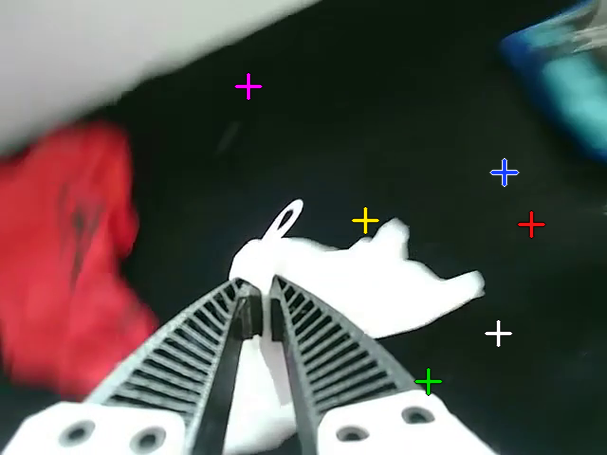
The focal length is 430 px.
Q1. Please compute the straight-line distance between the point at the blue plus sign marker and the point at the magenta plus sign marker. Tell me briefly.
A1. Looks like 12 inches.

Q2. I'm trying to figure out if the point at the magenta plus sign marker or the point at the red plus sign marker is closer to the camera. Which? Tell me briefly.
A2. It looks like the point at the red plus sign marker is nearer.

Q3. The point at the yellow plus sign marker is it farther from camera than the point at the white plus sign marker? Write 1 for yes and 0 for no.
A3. 1

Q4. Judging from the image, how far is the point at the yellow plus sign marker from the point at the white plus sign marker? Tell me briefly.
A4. Around 6 inches, point to point.

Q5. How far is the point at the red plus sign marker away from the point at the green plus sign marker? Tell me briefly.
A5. Best guess: 6 inches.

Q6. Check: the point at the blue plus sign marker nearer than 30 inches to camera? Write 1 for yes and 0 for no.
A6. 1

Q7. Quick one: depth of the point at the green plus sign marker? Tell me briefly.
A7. Around 13 inches.

